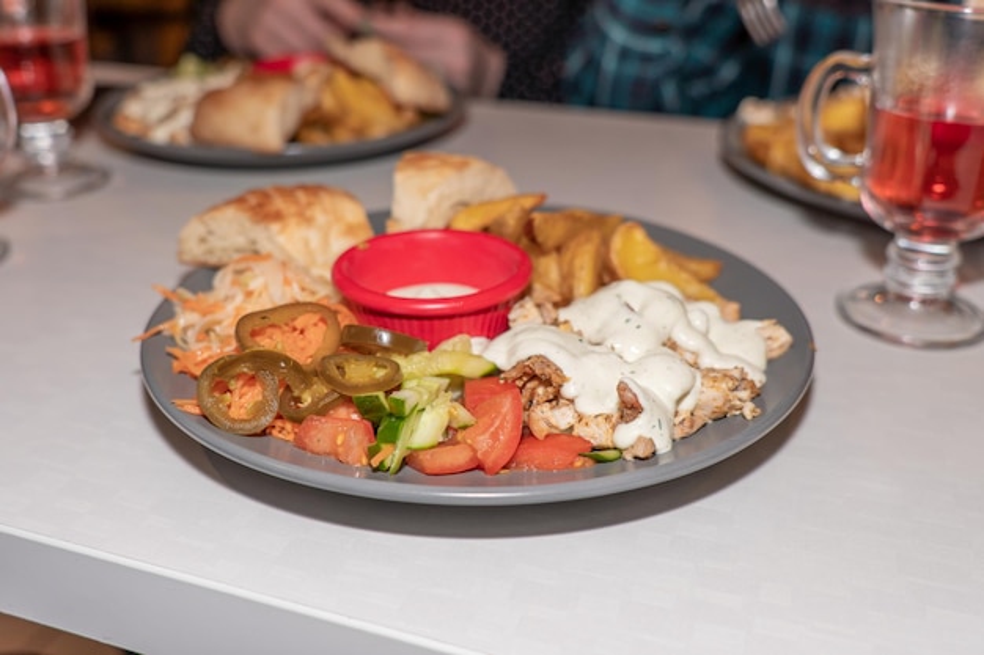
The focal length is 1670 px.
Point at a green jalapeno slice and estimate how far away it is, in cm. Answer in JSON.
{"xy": [285, 321], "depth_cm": 64.0}
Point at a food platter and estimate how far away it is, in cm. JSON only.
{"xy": [513, 484], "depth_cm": 56.9}
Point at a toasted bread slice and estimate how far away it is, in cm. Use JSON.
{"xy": [277, 228], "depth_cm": 72.5}
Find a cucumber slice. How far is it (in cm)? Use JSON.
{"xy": [444, 365], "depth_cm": 61.6}
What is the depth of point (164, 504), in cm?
60.2
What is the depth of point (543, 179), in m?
0.951
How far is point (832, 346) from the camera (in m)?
0.726
